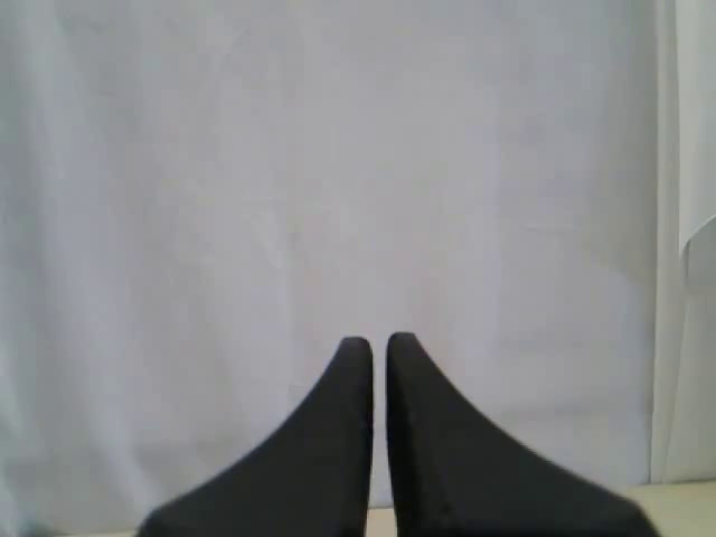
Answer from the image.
Report the depth value at the spot at pixel <266, 111>. Give it in cm.
=> 69.7 cm
Estimate the real-world distance between the spot at pixel <176, 310> and the spot at pixel <592, 511>. Give it in cm.
=> 73.8 cm
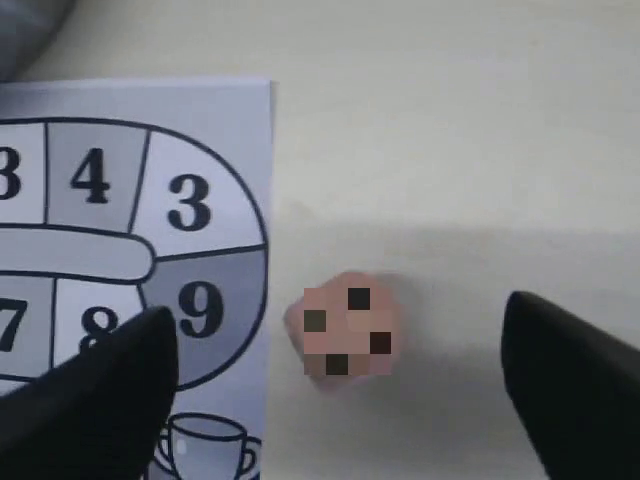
Report the depth value at the spot at pixel <242, 133>. Give it in cm.
=> 19.3 cm
Estimate the real-world distance between the spot at pixel <242, 133> and the spot at pixel <436, 267>. Give it in cm.
=> 8.9 cm
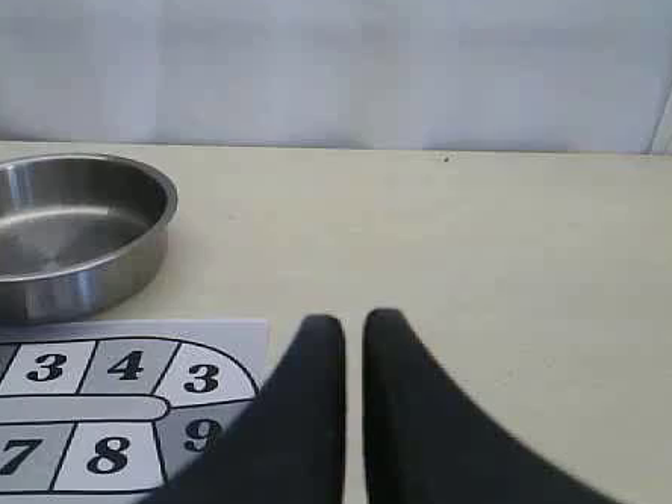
Report the depth value at the spot at pixel <126, 236>. Give it in cm.
=> 55.6 cm
Estimate the real-world distance between the spot at pixel <519, 21> and the spot at pixel <28, 77>. Give it in cm.
=> 45.2 cm
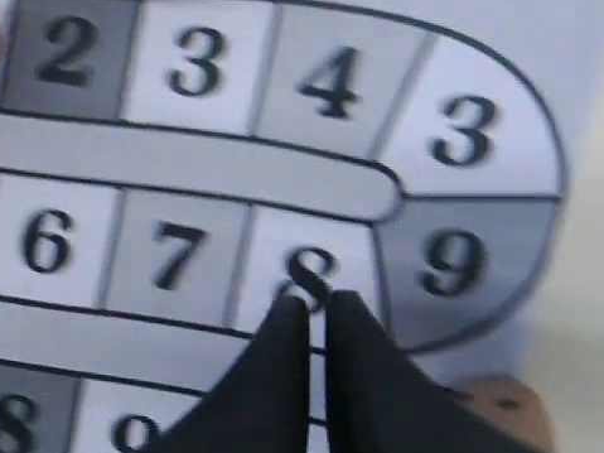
Report the depth value at the spot at pixel <211, 415>. Give it in cm.
=> 7.6 cm
Estimate the real-world distance between the spot at pixel <496, 452> and the spot at pixel <233, 432>. Give it in cm.
=> 2.8 cm
